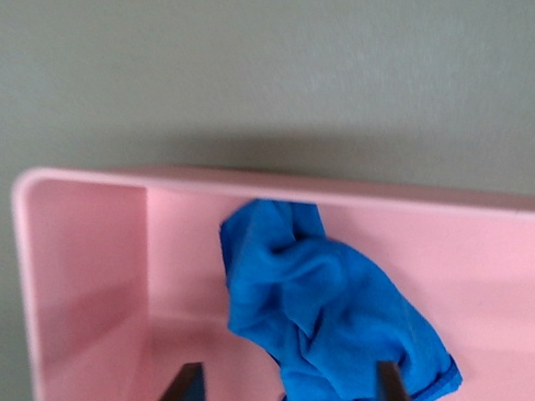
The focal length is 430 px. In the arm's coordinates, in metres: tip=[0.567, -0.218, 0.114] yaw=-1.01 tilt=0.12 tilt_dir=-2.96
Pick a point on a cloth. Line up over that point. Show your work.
Cloth: pixel (308, 299)
Going straight down, the gripper lands at: (302, 304)
Gap right in the image ≈ 0.003 m
Gap up in the image ≈ 0.001 m
Image right, in the arm's axes = (cos(yaw), sin(yaw)) = (cos(-1.01), sin(-1.01)) = (0.532, -0.847)
Image up, in the arm's axes = (-sin(yaw), cos(yaw)) = (0.847, 0.532)
Move = gap right × image right + gap up × image up = 0.003 × (0.532, -0.847) + 0.001 × (0.847, 0.532) = (0.002, -0.002) m
Goal = tip + move = (0.567, -0.218) + (0.002, -0.002) = (0.569, -0.220) m
Length of the move = √(0.002² + (-0.002)²) = 0.003 m
Lined up already (within 0.02 m)? 0.003 < 0.02, so yes
